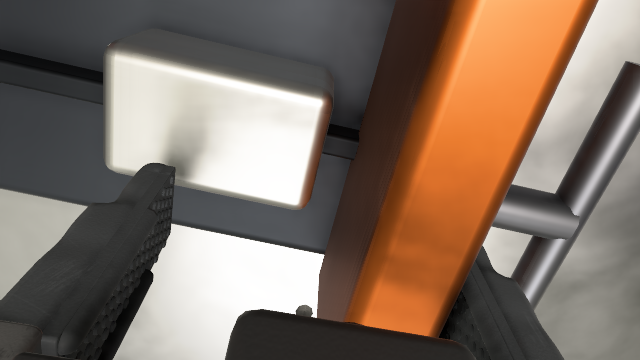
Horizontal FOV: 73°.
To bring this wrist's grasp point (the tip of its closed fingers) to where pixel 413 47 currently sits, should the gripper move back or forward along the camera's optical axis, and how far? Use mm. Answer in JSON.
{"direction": "back", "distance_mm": 40}

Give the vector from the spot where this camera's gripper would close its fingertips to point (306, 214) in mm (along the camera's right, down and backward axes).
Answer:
(-2, 0, -59)

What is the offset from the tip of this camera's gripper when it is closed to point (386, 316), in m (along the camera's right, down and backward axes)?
(0.024, 0.023, 0.032)

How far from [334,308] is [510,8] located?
0.11 m

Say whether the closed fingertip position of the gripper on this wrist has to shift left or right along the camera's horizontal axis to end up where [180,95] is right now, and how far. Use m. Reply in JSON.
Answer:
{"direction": "left", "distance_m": 0.043}

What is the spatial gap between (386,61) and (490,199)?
0.07m

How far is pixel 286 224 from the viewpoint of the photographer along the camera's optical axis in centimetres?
21.9

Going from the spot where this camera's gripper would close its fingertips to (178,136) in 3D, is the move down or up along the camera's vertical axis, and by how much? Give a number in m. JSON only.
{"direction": "up", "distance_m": 0.032}

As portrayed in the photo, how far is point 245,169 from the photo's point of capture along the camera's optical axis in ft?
0.52

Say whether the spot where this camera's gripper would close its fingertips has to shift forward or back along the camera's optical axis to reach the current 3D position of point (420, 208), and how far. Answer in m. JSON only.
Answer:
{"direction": "back", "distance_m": 0.048}

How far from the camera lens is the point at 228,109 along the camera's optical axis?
0.491 ft

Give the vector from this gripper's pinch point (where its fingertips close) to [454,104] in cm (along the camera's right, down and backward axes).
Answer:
(3.5, -3.3, 6.0)

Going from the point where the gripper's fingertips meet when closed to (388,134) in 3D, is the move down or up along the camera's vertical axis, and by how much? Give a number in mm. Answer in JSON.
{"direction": "up", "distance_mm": 30}

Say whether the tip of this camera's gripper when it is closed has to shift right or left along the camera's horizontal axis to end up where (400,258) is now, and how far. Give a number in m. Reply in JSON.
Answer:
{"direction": "right", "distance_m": 0.026}

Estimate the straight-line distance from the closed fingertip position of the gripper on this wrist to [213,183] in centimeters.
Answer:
3.9

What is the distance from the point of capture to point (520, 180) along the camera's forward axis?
9.98 inches

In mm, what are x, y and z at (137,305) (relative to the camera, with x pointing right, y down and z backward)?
(-51, 35, -121)

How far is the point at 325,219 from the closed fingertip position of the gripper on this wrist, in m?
0.06

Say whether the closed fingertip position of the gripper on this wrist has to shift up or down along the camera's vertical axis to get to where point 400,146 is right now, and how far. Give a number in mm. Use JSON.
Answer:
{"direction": "up", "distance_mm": 25}
